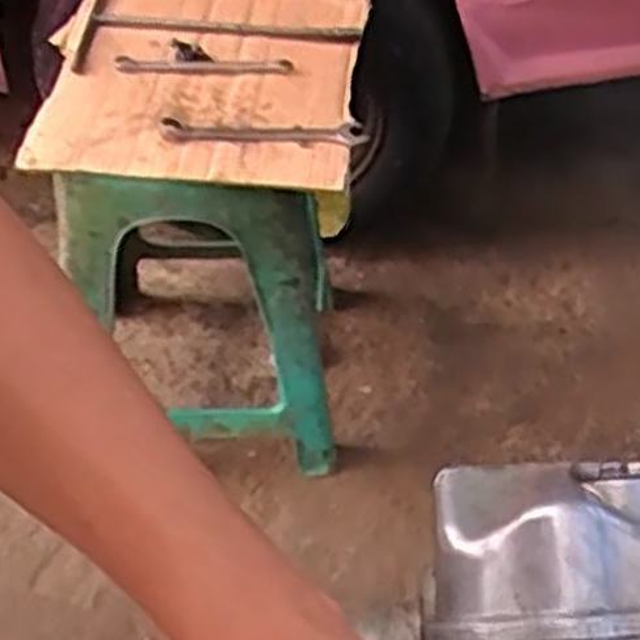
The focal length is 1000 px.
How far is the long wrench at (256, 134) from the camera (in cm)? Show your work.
Opposite edges: (161, 129), (368, 137)
True size across the view ≈ 20.7 cm
Apparent size = √((368 - 161)² + (137 - 129)²) = 207 px
Depth = focal length × true size / apparent size = 1000 × 20.7 / 207 = 100.0 cm
